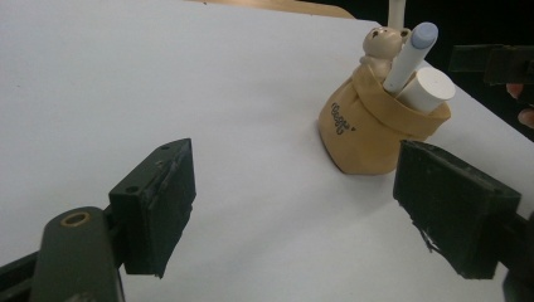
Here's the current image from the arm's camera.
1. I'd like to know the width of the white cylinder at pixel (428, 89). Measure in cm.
2.3 cm.
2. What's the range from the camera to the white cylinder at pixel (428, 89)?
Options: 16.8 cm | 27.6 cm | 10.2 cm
16.8 cm
